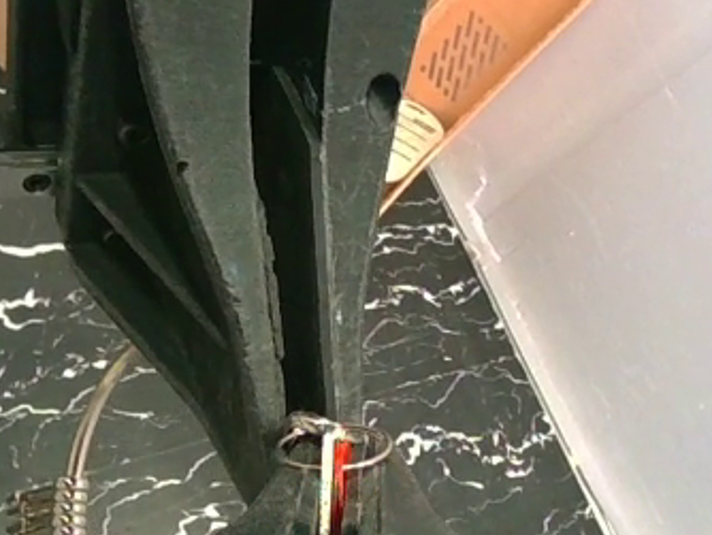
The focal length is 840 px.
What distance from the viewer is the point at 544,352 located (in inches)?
31.98

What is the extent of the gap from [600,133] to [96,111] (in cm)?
65.8

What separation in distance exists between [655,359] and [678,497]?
0.127 meters

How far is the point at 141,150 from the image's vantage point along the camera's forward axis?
0.174 m

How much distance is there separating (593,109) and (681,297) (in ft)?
0.609

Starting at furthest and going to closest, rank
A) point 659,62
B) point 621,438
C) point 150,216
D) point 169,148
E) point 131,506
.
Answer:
point 621,438 > point 659,62 > point 131,506 > point 150,216 > point 169,148

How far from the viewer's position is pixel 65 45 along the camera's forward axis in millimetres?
173

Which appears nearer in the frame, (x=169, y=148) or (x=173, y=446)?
(x=169, y=148)

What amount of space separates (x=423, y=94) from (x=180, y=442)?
0.455 metres

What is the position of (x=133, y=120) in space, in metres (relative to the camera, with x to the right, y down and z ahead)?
(-0.043, -0.028, 0.169)

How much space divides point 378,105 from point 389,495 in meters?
0.079

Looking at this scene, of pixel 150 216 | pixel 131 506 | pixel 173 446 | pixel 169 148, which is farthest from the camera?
pixel 173 446

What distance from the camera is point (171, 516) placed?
21.21 inches

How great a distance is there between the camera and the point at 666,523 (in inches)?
28.95

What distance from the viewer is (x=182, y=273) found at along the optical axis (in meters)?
0.170

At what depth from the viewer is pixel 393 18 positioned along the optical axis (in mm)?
156

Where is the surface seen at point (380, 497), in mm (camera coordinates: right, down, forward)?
(3, 32, 114)

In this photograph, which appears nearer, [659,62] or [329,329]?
[329,329]

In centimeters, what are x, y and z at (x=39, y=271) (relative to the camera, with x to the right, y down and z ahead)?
(-21.4, 0.4, 57.9)

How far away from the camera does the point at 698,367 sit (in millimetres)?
705

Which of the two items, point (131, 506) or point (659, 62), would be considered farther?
point (659, 62)

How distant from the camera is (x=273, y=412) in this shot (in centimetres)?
15.6

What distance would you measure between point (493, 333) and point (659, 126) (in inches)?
9.27
